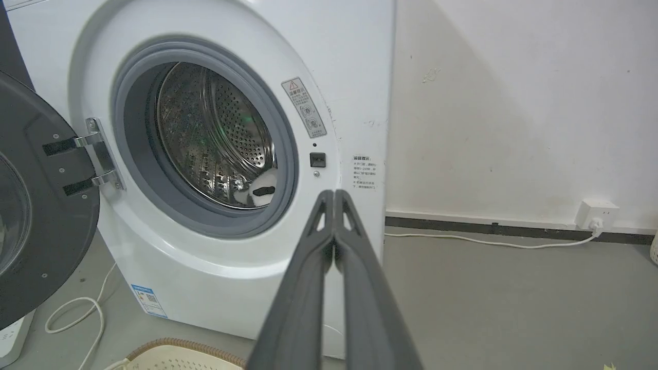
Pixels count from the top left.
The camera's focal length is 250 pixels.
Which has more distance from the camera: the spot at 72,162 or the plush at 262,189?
the plush at 262,189
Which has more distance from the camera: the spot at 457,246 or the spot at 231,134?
the spot at 457,246
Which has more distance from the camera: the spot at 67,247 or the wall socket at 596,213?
the wall socket at 596,213
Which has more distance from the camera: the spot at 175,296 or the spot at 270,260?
the spot at 175,296
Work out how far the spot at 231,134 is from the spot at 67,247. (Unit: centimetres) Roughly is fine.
44 cm
